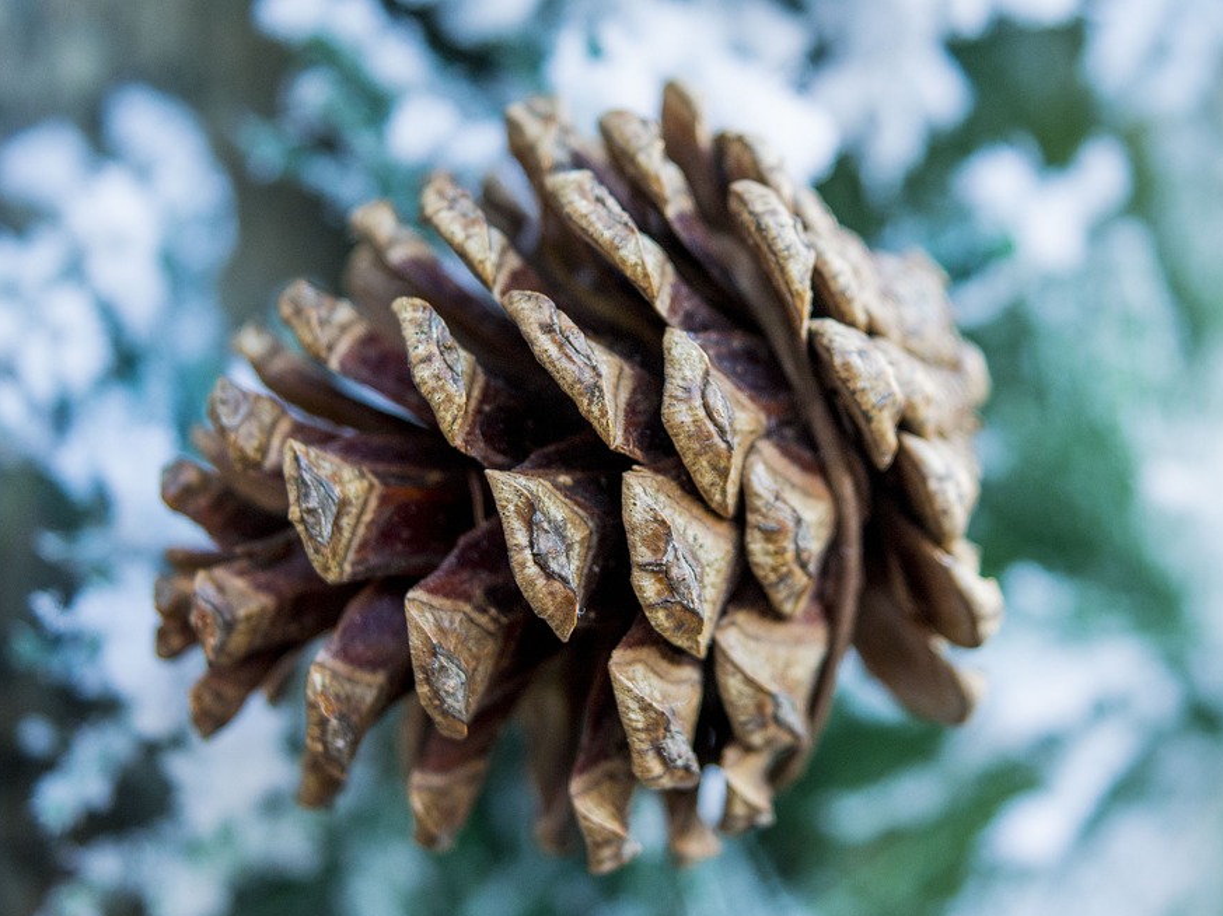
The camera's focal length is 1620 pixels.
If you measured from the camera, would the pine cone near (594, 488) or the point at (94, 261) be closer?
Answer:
pine cone near (594, 488)
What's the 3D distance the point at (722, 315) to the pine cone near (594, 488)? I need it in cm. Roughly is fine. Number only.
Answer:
2
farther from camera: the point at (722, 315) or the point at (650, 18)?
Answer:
point at (650, 18)
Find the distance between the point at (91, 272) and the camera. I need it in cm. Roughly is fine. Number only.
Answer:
18
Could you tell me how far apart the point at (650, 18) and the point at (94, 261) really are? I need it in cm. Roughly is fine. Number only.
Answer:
7
